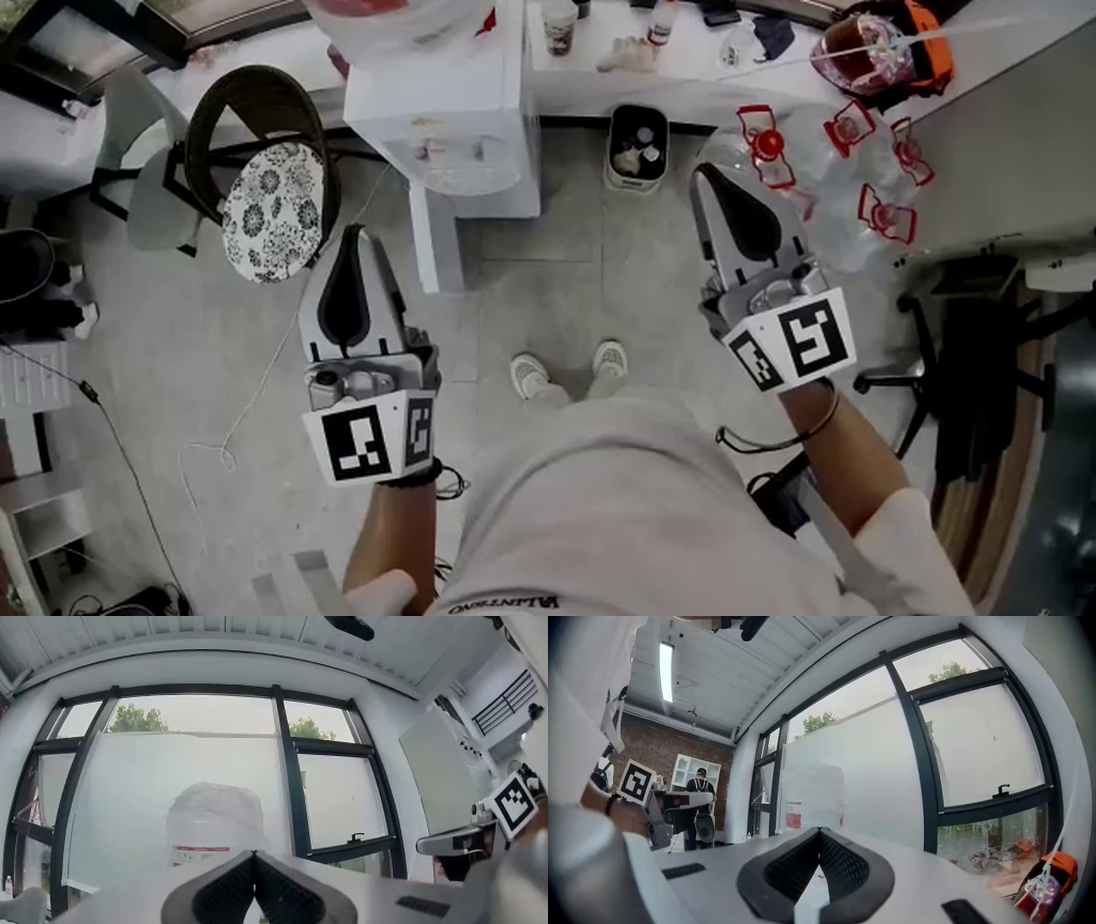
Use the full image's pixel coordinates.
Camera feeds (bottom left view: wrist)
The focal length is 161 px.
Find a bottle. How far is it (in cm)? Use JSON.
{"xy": [215, 823], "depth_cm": 35.0}
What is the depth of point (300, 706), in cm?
150.4
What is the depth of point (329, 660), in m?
1.247
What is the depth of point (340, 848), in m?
0.917
